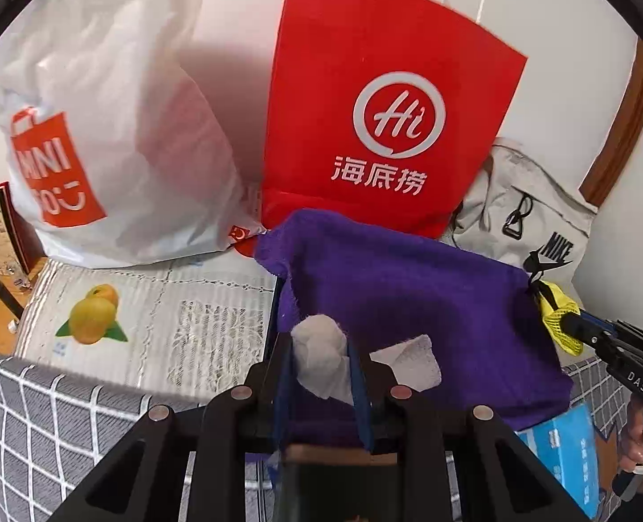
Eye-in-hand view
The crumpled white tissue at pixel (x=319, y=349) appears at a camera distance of 11 centimeters.
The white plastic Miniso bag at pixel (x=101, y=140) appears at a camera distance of 11 centimeters.
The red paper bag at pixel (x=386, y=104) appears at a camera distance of 20 centimeters.
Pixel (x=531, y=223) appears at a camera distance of 29 centimeters.
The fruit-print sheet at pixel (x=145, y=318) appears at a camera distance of 20 centimeters.
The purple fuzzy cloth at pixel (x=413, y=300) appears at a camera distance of 27 centimeters.
